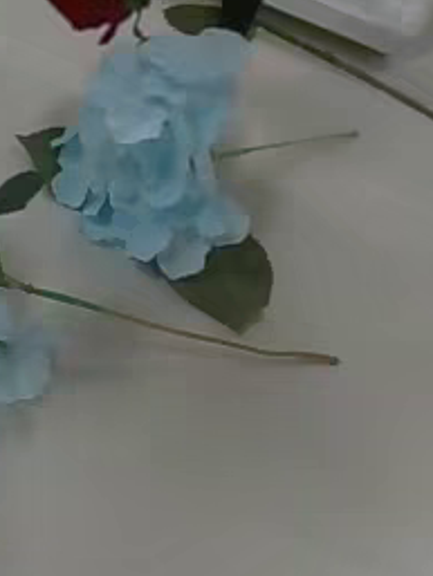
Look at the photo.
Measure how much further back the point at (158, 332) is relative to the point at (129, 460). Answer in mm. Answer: 72 millimeters
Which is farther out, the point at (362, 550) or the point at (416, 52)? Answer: The point at (416, 52)
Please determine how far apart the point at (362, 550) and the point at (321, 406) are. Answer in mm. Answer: 96 millimeters
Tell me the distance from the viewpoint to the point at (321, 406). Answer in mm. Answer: 537 millimeters
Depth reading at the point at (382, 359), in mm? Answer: 581 millimeters
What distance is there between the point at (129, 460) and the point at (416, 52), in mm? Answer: 516 millimeters
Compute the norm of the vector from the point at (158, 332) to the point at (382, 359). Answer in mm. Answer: 149 millimeters
